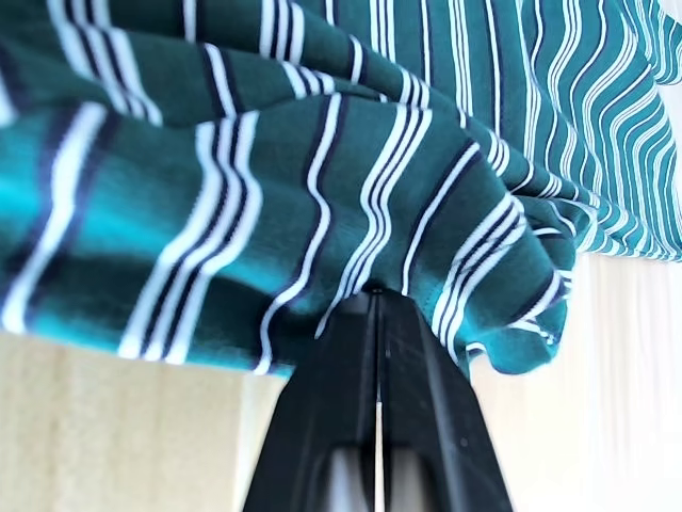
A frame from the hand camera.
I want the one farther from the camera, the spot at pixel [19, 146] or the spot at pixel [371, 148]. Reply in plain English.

In this photo, of the spot at pixel [19, 146] and the spot at pixel [371, 148], the more distant one is the spot at pixel [371, 148].

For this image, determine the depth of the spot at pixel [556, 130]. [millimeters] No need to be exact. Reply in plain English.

The z-distance from the camera to the spot at pixel [556, 130] is 152 mm.

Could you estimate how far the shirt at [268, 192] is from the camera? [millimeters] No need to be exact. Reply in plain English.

From the lens, the shirt at [268, 192] is about 78 mm away.

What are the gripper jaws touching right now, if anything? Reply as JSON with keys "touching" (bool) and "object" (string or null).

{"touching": true, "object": "striped fabric"}

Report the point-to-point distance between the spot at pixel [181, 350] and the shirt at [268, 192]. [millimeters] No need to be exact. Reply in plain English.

Between the spot at pixel [181, 350] and the shirt at [268, 192], the distance is 42 mm.

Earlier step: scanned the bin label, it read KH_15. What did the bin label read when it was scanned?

KH_15

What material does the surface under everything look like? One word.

wood

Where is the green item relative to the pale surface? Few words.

lying on top of it

